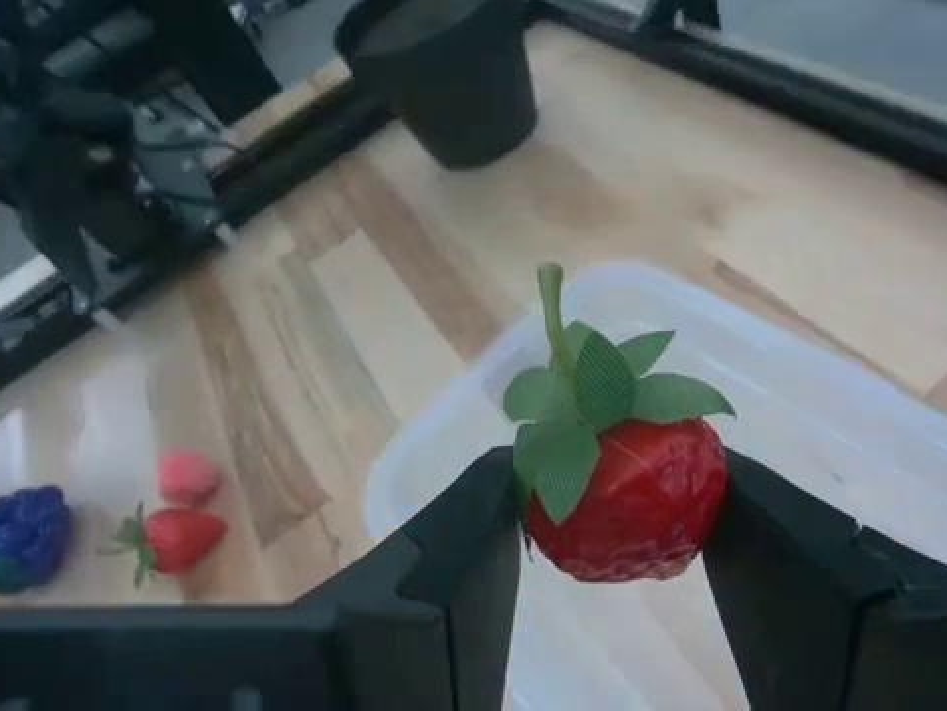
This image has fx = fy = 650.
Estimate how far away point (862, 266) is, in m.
0.290
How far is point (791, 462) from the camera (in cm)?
24.8
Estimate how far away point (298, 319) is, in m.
0.406
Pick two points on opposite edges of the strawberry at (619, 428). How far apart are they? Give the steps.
Physical span ≈ 3.7 cm
Edges: (579, 578), (644, 335)
Apparent span = √((644 − 579)² + (578 − 335)²) = 252 px
